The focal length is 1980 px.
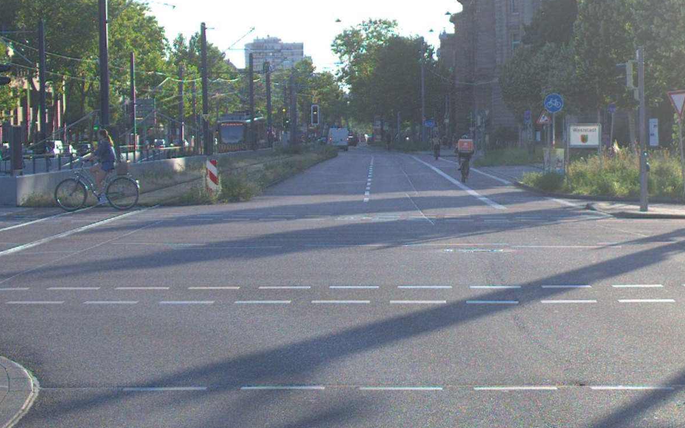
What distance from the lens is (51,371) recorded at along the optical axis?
42.8 feet

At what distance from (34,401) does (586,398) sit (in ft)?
10.5

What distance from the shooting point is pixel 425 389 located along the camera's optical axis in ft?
39.7

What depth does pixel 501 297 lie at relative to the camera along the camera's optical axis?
61.4ft

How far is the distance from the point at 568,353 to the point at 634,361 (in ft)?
1.75

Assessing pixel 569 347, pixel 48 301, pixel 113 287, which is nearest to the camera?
pixel 569 347

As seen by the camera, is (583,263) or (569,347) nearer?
(569,347)

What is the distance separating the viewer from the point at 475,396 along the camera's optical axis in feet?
38.5

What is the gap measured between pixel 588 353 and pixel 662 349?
0.67 m

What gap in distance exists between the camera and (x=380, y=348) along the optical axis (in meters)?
14.4

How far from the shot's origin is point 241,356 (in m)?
13.9

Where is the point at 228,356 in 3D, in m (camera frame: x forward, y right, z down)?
(13.84, -0.80, 0.98)

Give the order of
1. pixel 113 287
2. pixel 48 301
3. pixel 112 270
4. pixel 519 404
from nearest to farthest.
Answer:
pixel 519 404, pixel 48 301, pixel 113 287, pixel 112 270

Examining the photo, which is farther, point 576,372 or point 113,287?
point 113,287

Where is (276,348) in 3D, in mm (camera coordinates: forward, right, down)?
(14354, -477, 966)

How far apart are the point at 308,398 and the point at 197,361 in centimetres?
217

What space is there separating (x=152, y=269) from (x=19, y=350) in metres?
8.28

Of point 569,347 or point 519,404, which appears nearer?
point 519,404

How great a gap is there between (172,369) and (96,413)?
1.99 m

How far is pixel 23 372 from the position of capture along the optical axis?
12.8 metres

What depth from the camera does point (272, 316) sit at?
16.8 metres

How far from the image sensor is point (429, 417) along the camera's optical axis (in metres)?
10.8

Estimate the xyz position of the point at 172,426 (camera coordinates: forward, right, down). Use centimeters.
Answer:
(1057, -90, 112)
